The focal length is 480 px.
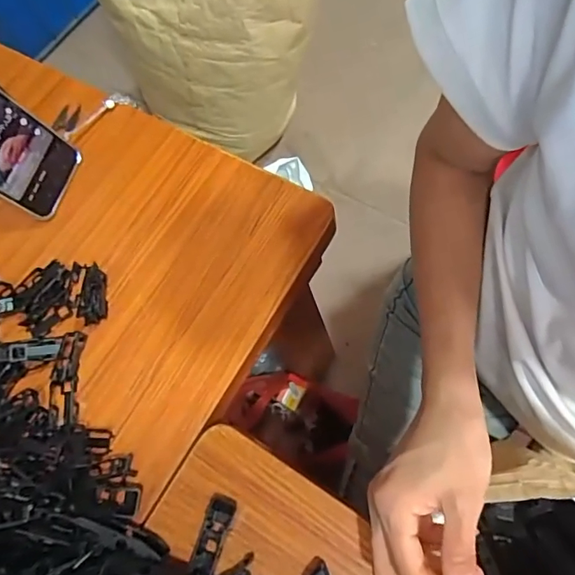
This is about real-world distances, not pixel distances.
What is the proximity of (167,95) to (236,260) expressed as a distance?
618mm

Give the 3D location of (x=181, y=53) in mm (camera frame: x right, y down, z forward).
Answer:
(-177, -402, 798)

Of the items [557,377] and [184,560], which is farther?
[184,560]

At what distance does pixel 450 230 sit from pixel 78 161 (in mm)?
358

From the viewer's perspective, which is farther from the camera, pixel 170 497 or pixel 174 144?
pixel 174 144

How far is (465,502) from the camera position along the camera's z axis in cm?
28.0

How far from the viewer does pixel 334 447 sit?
857 mm

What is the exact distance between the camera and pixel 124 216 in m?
0.466

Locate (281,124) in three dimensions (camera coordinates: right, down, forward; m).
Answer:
(-0.009, -0.361, 1.024)

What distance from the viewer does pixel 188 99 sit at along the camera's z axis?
2.913 ft

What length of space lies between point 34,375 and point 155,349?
10.1 cm

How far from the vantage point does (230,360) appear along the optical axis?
0.400 m

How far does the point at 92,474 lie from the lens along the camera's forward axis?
0.377 meters

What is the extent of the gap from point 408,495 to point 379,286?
29.33 inches

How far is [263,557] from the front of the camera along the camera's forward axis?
35.1 centimetres

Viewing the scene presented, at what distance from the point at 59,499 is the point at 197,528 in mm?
97

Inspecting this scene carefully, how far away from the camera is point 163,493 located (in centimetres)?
37.5

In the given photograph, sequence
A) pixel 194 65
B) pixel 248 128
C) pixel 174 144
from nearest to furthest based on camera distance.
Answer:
1. pixel 174 144
2. pixel 194 65
3. pixel 248 128

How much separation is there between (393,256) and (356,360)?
230mm

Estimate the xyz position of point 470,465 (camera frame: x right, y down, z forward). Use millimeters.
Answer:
(106, 99, 282)

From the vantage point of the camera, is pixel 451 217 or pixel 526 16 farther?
pixel 451 217

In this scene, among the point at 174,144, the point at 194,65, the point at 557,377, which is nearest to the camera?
the point at 557,377

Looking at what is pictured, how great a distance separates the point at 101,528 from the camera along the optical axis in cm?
35.4
